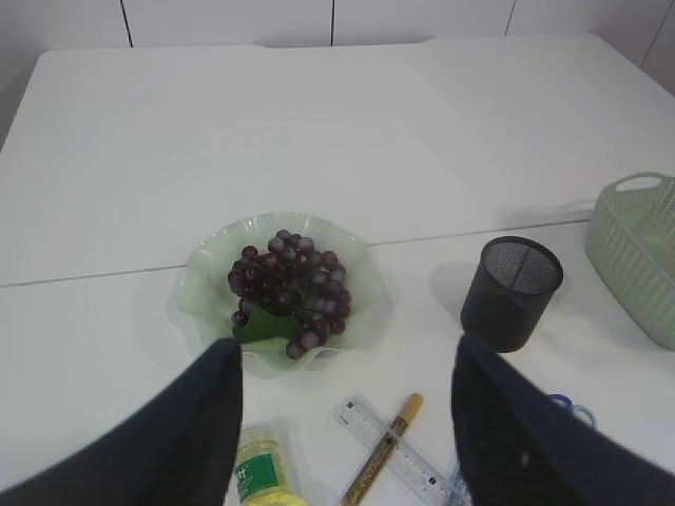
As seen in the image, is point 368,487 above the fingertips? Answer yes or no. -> No.
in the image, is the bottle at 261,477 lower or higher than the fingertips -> The bottle at 261,477 is lower in the image.
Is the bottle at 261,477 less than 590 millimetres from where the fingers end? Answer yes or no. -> Yes.
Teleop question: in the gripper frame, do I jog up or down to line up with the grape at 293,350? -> Go down.
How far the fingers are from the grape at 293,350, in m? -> About 0.427 metres from the grape at 293,350.
